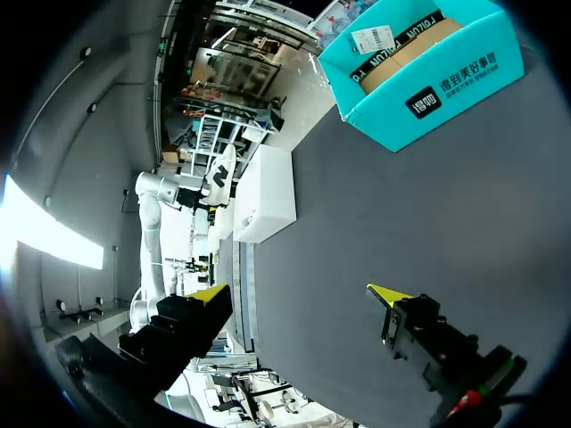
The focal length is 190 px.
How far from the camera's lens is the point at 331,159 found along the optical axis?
0.528 m

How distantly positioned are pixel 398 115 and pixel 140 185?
2.773 ft

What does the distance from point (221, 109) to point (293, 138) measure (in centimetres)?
141.1

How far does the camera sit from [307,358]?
0.496 m

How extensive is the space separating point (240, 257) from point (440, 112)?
1390 mm

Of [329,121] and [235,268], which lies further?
[235,268]

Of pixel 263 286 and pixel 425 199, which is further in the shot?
pixel 263 286

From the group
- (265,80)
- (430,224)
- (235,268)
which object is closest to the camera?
(430,224)

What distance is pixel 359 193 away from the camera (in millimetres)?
424

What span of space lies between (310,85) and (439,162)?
2.861 metres

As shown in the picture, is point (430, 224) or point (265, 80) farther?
point (265, 80)

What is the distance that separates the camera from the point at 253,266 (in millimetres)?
1011

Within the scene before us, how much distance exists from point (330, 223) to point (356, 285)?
18.3cm

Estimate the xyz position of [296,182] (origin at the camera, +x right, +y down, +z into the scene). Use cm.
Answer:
(-0.9, -13.7, 68.5)

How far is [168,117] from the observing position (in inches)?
96.17

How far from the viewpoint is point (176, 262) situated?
1.436 m

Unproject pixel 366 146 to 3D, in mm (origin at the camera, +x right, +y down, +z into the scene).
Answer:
(165, -178, 414)

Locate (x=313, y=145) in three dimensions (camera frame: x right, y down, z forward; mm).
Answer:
(51, -257, 617)

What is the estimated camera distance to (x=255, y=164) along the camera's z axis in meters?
0.726

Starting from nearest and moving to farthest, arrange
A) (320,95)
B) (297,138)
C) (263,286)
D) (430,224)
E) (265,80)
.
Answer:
(430,224), (263,286), (320,95), (297,138), (265,80)

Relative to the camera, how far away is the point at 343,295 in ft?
1.398

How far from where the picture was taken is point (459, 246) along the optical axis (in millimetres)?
216

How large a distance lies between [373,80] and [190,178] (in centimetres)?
511.5
